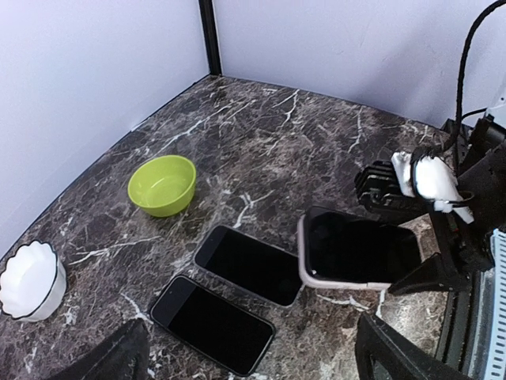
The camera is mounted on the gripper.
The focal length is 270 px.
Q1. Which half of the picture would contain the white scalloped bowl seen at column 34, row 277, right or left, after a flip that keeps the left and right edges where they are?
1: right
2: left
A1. 2

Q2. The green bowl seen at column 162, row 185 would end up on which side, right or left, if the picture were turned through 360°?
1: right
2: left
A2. 2

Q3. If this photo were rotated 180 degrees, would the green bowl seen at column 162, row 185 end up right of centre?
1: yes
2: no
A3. 1

